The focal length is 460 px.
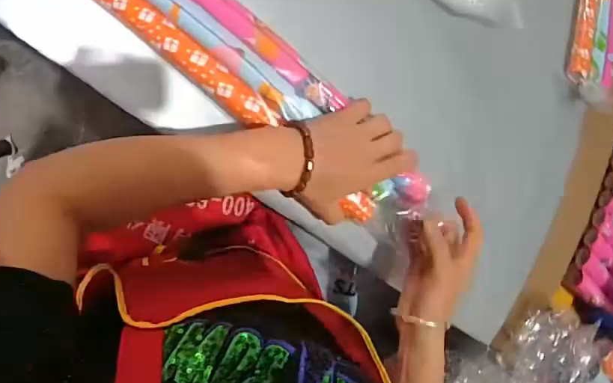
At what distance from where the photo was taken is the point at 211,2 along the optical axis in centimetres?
39.5

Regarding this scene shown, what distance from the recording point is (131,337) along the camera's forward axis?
25.2 centimetres

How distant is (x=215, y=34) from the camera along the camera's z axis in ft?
1.304

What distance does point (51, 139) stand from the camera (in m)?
0.884

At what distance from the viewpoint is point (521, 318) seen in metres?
0.547

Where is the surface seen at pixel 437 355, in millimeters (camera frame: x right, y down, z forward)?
(131, 153, 404)

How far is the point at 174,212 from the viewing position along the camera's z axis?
510 millimetres

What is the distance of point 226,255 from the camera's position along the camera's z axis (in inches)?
20.28

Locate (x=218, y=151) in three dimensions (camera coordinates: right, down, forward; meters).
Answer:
(-0.067, -0.031, 0.346)

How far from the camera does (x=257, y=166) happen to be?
0.362 metres

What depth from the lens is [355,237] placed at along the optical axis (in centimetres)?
47.2
